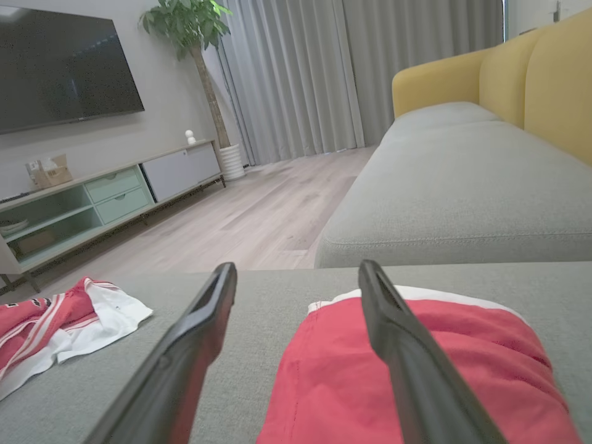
viewer distance to point (90,163): 2.31 m
extra depth of the TV cabinet at (82,210) over the garment at (492,372): 1.76 m
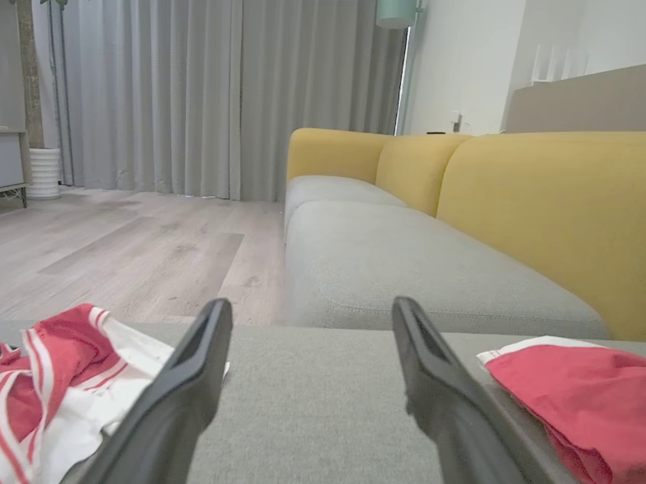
viewer distance to the yellow backrest at (606,210): 0.84 m
extra depth of point (56,116) over the garment at (622,425): 3.13 m
